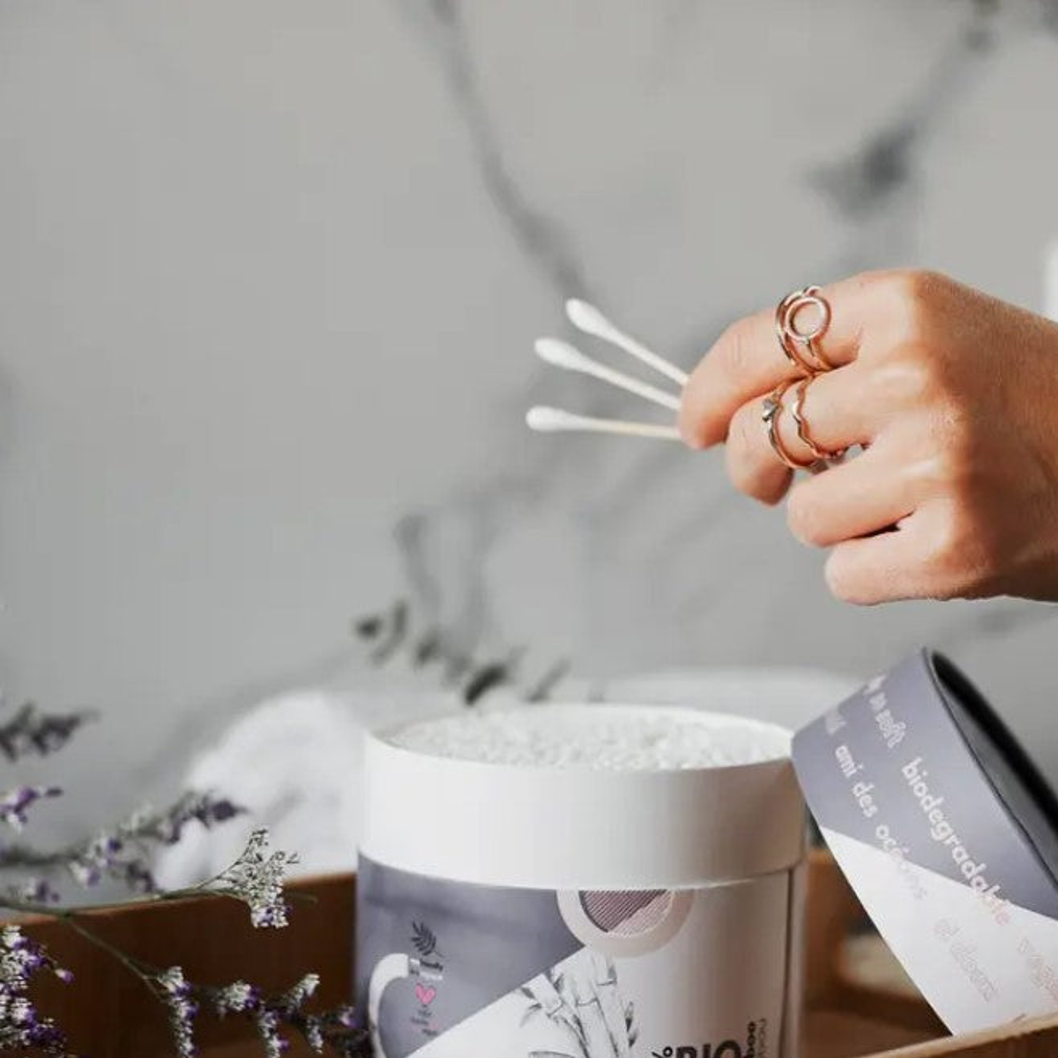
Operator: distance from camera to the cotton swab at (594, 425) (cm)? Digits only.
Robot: 69.4
